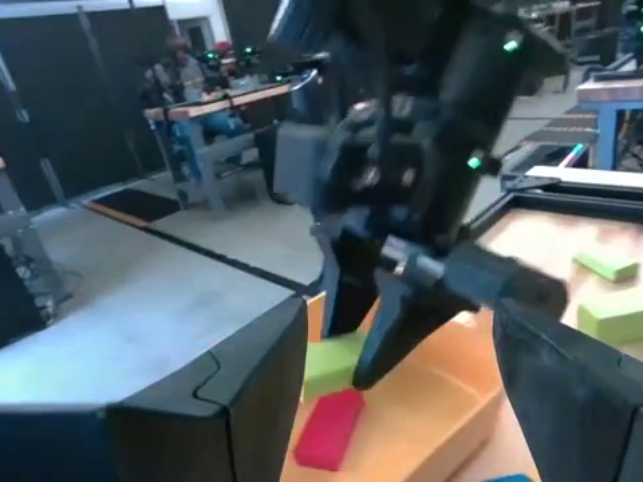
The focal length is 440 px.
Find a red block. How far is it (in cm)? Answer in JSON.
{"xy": [328, 429], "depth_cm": 29.9}
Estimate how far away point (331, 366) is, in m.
0.233
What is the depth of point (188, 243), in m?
3.099
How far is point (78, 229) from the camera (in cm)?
369.2
